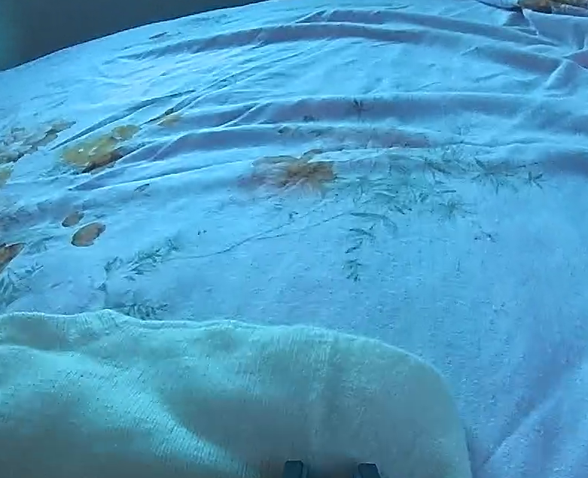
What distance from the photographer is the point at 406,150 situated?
331mm

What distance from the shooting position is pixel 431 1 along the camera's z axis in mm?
747

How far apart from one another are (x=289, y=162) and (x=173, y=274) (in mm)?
113

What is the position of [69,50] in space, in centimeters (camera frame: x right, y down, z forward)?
(-42.1, -36.9, 96.7)

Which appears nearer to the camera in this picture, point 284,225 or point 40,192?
point 284,225

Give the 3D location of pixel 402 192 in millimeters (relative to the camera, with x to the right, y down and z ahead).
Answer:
(56, -25, 290)

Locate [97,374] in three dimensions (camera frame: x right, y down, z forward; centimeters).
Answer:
(-6.4, 4.2, 17.0)

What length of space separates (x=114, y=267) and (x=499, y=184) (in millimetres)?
206

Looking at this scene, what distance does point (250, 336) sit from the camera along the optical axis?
0.560 ft

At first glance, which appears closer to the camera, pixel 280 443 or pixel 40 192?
pixel 280 443

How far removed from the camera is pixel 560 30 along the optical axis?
51.0 centimetres

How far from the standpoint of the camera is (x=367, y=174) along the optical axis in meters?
0.313

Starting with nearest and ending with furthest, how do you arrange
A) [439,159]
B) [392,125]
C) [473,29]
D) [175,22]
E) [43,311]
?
[43,311] < [439,159] < [392,125] < [473,29] < [175,22]

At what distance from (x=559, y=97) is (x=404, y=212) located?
0.200 metres

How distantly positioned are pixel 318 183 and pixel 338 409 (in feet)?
0.607

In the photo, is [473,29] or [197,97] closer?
[197,97]

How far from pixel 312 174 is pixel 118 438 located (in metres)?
0.208

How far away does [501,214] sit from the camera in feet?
0.852

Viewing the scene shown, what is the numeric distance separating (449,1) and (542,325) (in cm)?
66.2

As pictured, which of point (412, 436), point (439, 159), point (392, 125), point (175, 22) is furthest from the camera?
point (175, 22)

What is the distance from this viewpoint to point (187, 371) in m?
0.166

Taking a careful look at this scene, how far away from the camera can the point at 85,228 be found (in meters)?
0.331

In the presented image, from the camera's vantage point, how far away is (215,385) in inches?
6.24
